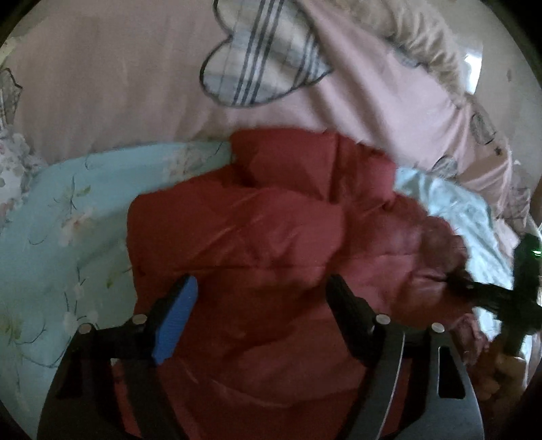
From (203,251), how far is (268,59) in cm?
26.3

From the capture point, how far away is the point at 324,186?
25.5 centimetres

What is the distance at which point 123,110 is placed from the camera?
233mm

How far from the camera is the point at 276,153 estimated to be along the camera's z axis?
0.786 ft

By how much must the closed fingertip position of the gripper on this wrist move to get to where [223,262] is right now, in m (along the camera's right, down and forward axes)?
(-0.026, -0.006, 0.013)

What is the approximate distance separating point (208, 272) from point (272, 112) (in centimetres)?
25.4

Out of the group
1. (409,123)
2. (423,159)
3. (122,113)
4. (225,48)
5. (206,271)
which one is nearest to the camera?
(206,271)

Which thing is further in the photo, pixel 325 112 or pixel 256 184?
pixel 325 112

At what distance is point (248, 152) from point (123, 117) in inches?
8.42

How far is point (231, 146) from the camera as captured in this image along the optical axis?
25.8cm

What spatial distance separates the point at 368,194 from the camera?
266mm

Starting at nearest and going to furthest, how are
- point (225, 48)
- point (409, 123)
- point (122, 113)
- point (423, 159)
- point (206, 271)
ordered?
point (206, 271) < point (225, 48) < point (122, 113) < point (409, 123) < point (423, 159)

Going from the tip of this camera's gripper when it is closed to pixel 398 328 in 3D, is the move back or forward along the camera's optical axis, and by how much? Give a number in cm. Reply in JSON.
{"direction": "back", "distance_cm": 7.0}

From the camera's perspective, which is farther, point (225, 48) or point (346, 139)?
point (346, 139)

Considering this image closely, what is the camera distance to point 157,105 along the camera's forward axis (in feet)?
0.797

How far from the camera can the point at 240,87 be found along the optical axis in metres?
0.248

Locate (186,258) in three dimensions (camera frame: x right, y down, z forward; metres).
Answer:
(-0.053, 0.027, 0.142)

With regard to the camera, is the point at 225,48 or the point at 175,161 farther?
the point at 175,161

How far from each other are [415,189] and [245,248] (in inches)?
15.91

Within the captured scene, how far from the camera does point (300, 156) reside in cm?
24.5

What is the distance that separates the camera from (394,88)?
0.272 m

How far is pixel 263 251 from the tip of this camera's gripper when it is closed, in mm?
23

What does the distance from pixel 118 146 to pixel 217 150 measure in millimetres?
176

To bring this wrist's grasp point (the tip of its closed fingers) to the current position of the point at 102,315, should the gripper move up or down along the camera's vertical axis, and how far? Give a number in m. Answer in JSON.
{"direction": "down", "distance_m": 0.070}

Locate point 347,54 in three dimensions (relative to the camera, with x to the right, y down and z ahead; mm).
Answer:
(133, -259, 225)

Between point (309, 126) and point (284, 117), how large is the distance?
0.047m

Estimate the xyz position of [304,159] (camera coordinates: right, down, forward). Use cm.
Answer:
(5.3, -7.7, 24.6)
